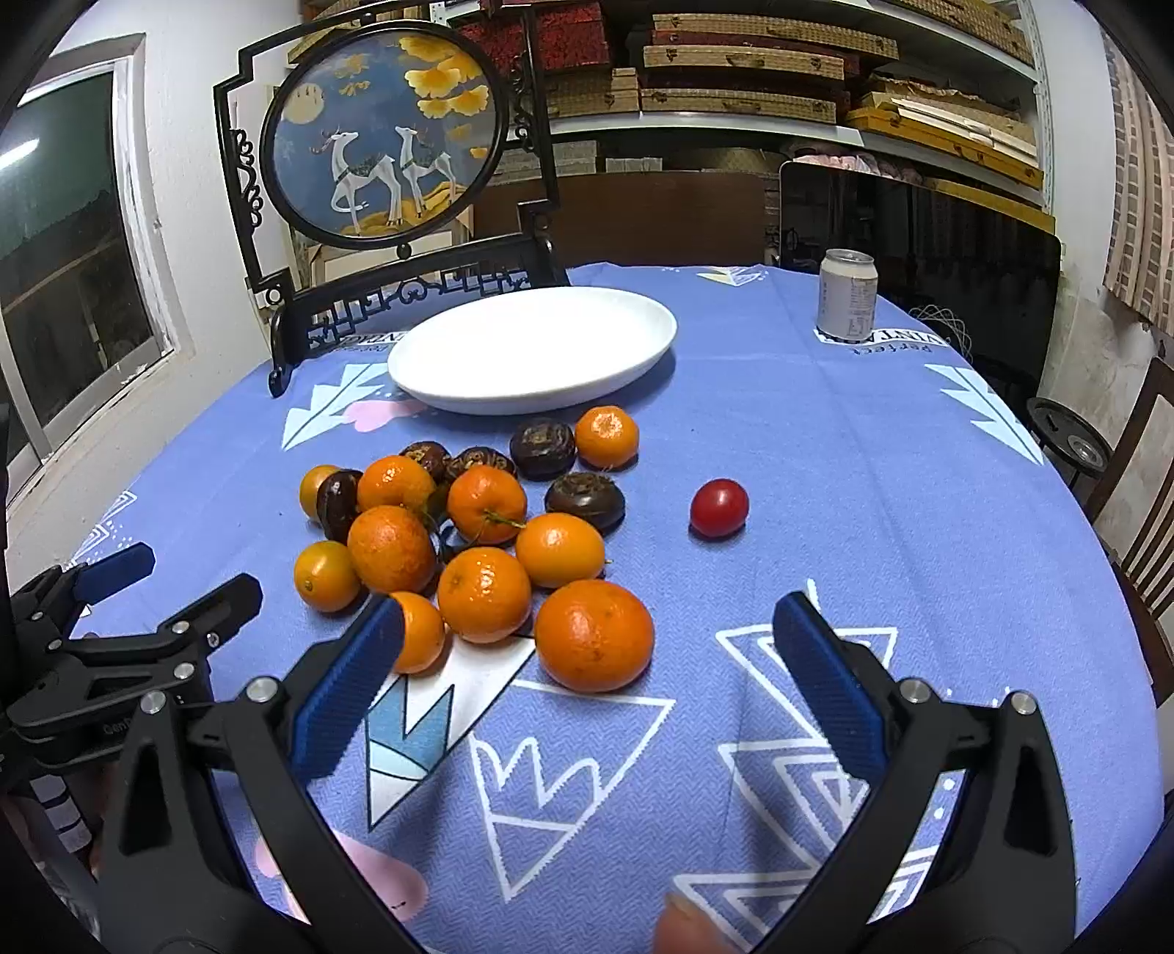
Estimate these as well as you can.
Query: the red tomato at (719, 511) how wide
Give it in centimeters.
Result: 2.9 centimeters
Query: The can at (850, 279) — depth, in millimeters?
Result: 362 millimeters
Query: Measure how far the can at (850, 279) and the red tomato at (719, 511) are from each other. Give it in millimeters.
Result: 320 millimeters
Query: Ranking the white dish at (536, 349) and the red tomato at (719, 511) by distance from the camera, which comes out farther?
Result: The white dish
